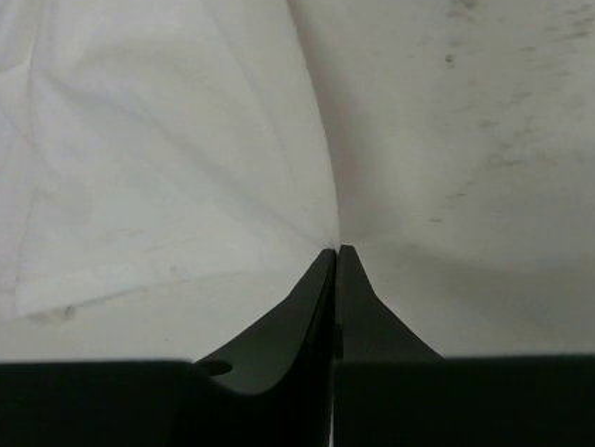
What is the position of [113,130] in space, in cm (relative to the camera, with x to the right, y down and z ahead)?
(-8.7, -4.5, 27.3)

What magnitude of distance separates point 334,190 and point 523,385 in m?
0.162

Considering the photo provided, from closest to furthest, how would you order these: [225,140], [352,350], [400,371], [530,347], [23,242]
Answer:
[400,371] < [352,350] < [530,347] < [225,140] < [23,242]

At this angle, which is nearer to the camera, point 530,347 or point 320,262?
point 320,262

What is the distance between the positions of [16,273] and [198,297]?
0.163 metres

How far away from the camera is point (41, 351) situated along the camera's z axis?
0.376 metres

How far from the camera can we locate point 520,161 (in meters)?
0.149

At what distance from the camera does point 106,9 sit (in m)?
0.256

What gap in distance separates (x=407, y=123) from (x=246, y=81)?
2.93 inches

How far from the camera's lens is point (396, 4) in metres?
0.162

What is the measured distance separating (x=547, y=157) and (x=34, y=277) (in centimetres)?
31.0

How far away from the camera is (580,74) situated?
134mm

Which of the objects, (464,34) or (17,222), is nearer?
(464,34)

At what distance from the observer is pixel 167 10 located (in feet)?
0.761

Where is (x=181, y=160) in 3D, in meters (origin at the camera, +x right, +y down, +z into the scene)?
(-0.050, -0.028, 0.249)

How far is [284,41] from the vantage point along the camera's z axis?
0.648 ft

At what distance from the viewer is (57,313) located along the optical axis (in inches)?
13.88

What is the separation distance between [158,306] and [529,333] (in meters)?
0.188

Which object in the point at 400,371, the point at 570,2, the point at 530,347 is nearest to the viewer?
the point at 400,371

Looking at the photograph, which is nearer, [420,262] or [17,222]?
[420,262]

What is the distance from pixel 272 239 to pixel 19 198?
0.196m

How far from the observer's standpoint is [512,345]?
163 mm

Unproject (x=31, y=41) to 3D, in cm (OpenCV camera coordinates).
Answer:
(-14.2, -9.8, 30.7)
